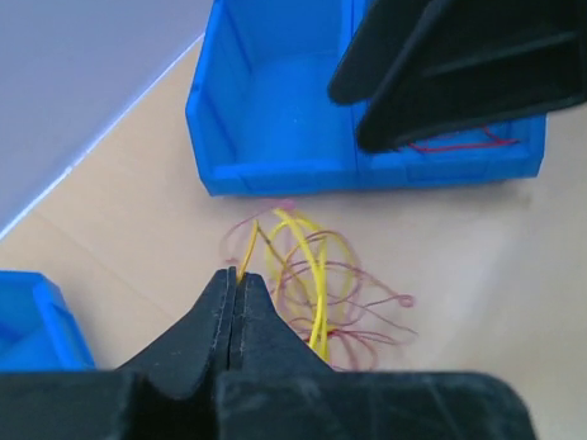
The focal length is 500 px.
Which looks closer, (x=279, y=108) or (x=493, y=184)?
(x=493, y=184)

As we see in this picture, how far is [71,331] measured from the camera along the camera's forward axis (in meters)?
0.44

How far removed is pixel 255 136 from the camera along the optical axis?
56.7 cm

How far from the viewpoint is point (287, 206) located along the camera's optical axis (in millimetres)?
510

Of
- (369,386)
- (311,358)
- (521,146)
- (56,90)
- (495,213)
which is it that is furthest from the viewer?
(56,90)

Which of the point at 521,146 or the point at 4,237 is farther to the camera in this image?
the point at 4,237

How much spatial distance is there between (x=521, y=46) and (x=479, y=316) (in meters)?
0.29

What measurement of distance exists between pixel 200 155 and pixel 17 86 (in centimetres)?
23.6

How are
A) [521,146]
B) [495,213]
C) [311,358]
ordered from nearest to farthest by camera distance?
[311,358], [521,146], [495,213]

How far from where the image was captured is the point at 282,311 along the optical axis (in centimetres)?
44.9

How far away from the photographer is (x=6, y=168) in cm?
55.2

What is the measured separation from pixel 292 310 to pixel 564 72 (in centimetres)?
31.7

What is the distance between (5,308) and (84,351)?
0.309 feet

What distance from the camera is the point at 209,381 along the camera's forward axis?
0.07 meters

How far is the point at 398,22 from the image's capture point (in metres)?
0.24

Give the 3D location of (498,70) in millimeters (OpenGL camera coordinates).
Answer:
(71, 52, -178)

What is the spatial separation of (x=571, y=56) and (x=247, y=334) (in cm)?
14.7

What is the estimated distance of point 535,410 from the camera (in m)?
0.37

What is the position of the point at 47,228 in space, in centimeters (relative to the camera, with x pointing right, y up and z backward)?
(-29.0, -1.0, -56.4)

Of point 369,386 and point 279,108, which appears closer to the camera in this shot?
point 369,386

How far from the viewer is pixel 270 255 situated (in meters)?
0.48

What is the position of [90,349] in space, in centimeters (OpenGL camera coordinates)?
(-19.7, -12.6, -46.7)

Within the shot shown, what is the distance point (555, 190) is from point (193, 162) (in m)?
0.37
